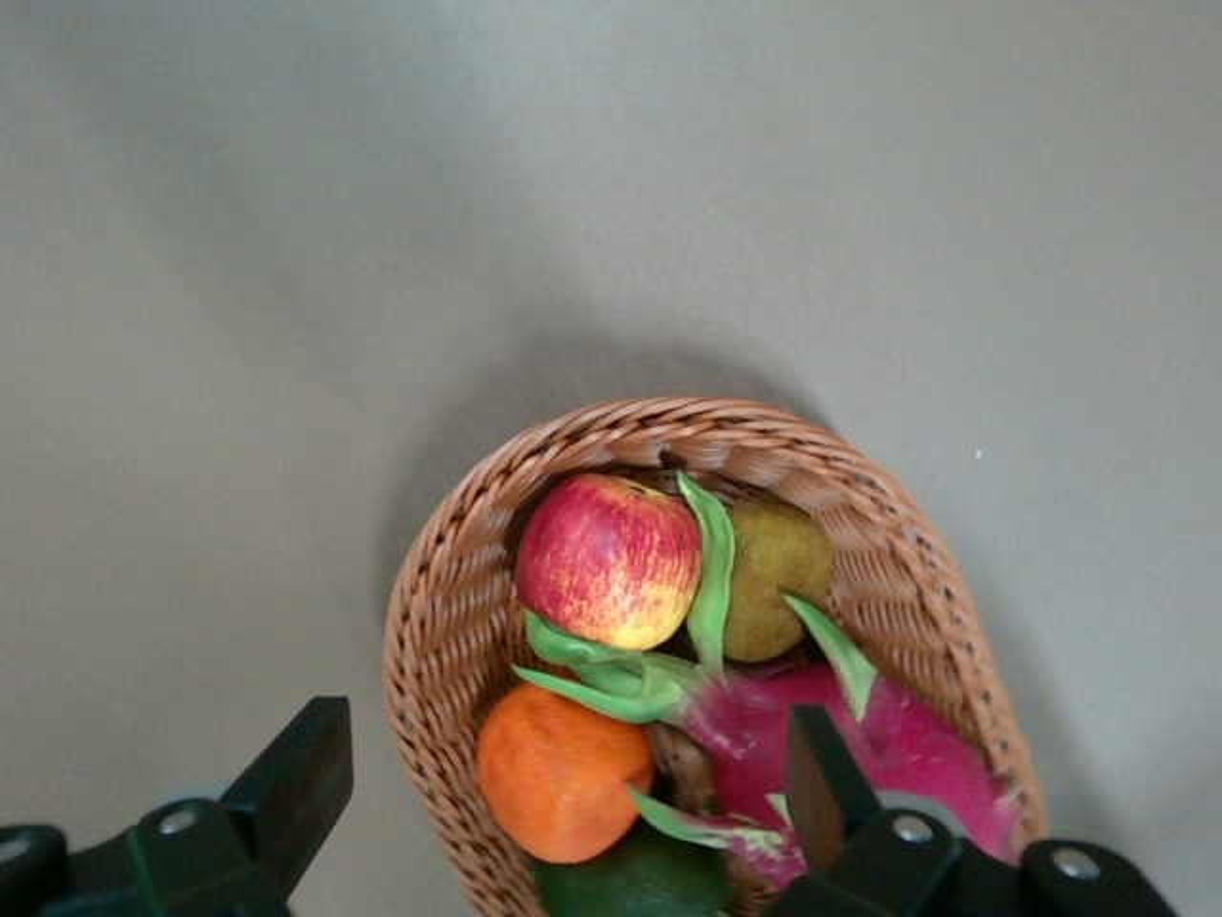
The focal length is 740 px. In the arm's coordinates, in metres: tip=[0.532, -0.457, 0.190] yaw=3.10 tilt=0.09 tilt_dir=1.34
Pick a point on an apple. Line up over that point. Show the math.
Apple: at (608, 549)
Going straight down, the gripper lands at: (593, 587)
Offset right in the image ≈ 0.005 m
Offset up in the image ≈ 0.013 m
Image right, in the arm's axes = (cos(yaw), sin(yaw)) = (cos(3.10), sin(3.10)) = (-0.999, 0.042)
Image up, in the arm's axes = (-sin(yaw), cos(yaw)) = (-0.042, -0.999)
Move = offset right × image right + offset up × image up = 0.005 × (-0.999, 0.042) + 0.013 × (-0.042, -0.999) = (-0.006, -0.013) m
New position = tip + move = (0.532, -0.457) + (-0.006, -0.013) = (0.526, -0.470) m
Length of the move = √((-0.006)² + (-0.013)²) = 0.014 m
Lined up before the move (within 0.02 m)? 0.014 < 0.02, so yes
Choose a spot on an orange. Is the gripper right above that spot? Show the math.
Orange: at (558, 763)
Going straight down, the gripper lands at: (593, 587)
Offset right in the image ≈ -0.017 m
Offset up in the image ≈ -0.078 m
Image right, in the arm's axes = (cos(yaw), sin(yaw)) = (cos(3.10), sin(3.10)) = (-0.999, 0.042)
Image up, in the arm's axes = (-sin(yaw), cos(yaw)) = (-0.042, -0.999)
Move = offset right × image right + offset up × image up = -0.017 × (-0.999, 0.042) + (-0.078) × (-0.042, -0.999) = (0.020, 0.077) m
New position = tip + move = (0.532, -0.457) + (0.020, 0.077) = (0.552, -0.380) m
Length of the move = √(0.020² + 0.077²) = 0.080 m
Lined up (within 0.02 m)? 0.080 ≥ 0.02, so no
